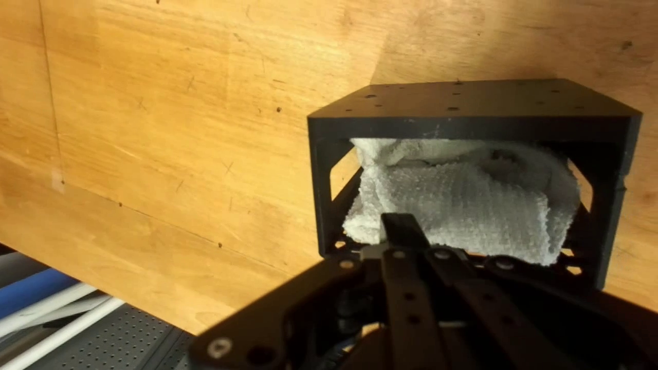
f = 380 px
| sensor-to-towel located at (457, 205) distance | 18.8 cm |
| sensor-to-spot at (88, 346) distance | 97.7 cm |
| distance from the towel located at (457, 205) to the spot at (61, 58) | 42.3 cm |
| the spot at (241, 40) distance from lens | 32.0 cm |
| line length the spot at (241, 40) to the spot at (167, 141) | 13.6 cm |
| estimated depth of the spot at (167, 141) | 38.5 cm |
